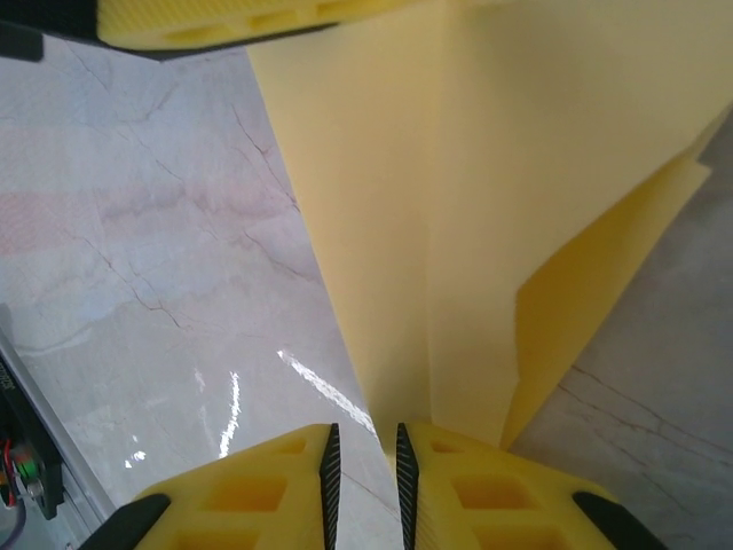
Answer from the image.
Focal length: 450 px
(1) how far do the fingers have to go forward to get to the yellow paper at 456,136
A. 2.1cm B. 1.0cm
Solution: B.
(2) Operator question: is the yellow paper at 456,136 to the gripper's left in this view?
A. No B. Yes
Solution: A.
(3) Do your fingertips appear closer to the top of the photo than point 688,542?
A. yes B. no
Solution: A.
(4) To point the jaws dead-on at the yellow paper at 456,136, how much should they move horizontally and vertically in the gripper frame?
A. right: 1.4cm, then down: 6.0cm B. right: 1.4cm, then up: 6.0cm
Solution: B.
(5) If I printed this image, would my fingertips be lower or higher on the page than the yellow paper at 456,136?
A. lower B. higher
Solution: A.
